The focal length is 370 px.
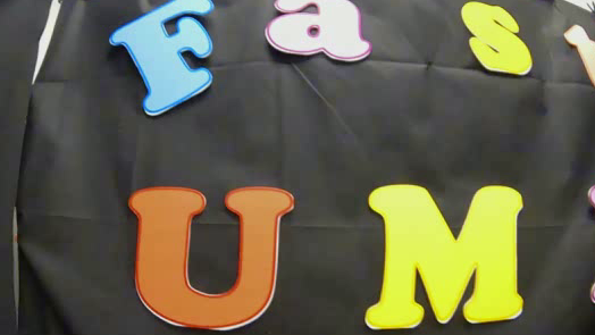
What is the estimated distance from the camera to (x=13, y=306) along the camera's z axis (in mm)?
512

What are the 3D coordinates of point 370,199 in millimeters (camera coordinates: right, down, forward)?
(138, 62, 663)

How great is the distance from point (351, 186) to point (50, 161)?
0.619 m

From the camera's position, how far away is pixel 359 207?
659mm

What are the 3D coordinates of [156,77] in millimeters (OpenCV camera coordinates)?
(-294, -233, 731)

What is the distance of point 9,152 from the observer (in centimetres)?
58.0

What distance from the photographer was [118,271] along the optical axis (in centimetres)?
59.5

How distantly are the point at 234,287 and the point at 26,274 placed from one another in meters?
0.449

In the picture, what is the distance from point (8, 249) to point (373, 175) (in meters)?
0.749

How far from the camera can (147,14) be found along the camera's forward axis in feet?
2.545

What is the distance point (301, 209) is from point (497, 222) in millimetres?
408

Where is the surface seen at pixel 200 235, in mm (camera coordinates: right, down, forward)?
(-175, 141, 630)

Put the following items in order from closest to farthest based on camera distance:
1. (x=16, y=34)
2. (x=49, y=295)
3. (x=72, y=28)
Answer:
(x=49, y=295) → (x=16, y=34) → (x=72, y=28)

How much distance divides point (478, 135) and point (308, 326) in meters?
0.549

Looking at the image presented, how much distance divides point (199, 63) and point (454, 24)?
627mm

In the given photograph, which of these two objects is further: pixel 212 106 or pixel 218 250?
pixel 212 106

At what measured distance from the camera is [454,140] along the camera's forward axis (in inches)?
27.44

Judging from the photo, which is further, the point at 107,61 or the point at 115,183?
the point at 107,61

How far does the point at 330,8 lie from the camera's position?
30.66 inches

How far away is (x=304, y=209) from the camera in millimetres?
653

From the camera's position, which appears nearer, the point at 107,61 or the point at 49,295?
the point at 49,295

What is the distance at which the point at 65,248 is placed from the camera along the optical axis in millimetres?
589

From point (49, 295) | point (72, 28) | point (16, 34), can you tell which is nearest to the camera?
point (49, 295)
